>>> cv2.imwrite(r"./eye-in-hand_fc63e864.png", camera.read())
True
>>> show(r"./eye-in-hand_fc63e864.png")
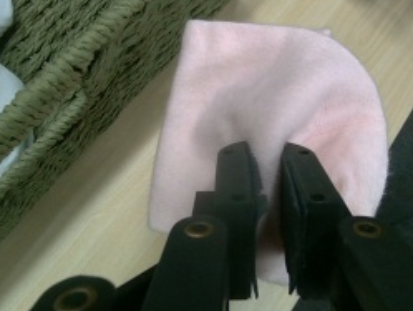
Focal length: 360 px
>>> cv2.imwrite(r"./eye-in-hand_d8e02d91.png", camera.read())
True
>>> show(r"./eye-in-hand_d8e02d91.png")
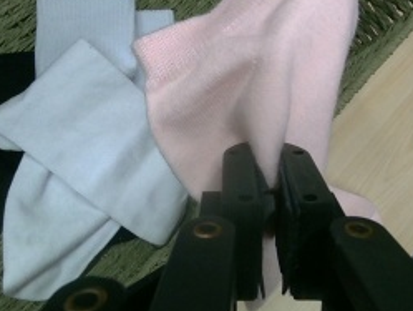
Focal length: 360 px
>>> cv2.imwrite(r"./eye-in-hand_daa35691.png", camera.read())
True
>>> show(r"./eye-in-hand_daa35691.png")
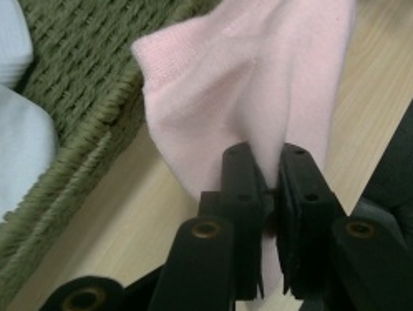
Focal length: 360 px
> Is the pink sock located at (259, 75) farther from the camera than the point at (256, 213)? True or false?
True.
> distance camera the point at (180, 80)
11.5cm.
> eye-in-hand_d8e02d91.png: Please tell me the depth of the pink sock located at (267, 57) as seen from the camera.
9.7cm.
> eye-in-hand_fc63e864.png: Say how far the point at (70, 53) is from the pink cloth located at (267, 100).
6.5cm.
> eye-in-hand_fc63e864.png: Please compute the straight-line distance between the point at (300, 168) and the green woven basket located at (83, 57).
7.9cm.
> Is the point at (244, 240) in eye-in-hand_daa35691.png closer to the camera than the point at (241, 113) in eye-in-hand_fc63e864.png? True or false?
True.
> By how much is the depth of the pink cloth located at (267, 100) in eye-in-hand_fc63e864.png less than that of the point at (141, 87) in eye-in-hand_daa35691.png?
3.7cm.
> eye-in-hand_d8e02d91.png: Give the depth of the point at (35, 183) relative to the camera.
24.1cm.
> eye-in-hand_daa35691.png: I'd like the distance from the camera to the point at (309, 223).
7.7cm.
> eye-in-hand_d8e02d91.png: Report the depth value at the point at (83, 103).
24.4cm.
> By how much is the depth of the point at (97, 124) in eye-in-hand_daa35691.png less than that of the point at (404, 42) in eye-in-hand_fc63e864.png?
17.3cm.
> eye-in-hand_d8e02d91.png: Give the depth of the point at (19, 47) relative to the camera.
26.8cm.
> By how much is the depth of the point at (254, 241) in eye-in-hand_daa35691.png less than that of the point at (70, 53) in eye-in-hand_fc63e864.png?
3.9cm.
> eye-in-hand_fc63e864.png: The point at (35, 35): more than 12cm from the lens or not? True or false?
True.
